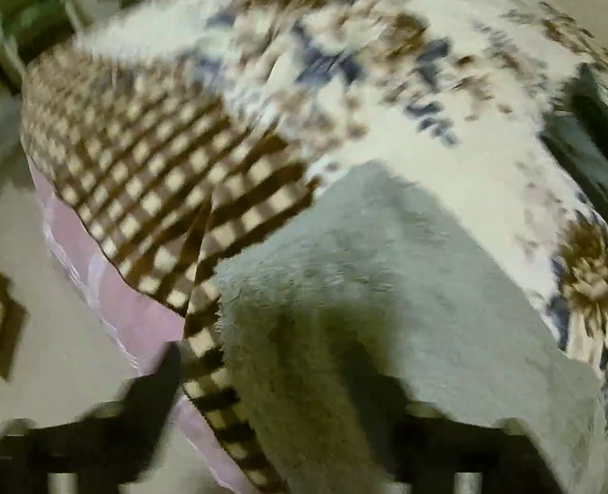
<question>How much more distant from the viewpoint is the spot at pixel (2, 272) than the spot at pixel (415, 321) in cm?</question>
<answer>approximately 45.5 centimetres</answer>
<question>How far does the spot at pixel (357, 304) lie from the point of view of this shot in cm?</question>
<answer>approximately 24.3 centimetres</answer>
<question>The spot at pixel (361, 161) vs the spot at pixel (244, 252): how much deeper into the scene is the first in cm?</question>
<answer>approximately 5.8 centimetres</answer>
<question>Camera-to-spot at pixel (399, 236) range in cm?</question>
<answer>approximately 27.4 centimetres</answer>
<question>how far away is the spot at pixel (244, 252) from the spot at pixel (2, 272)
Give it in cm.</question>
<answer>approximately 101.6 centimetres</answer>
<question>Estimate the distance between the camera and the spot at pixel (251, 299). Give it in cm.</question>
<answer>approximately 24.2 centimetres</answer>
